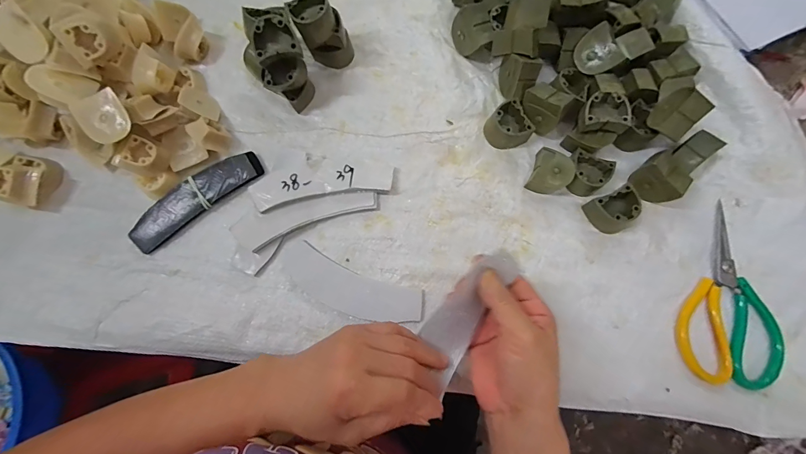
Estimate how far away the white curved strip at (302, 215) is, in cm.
39.8
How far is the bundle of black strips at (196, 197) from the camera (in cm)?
40.8
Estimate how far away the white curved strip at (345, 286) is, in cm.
38.9
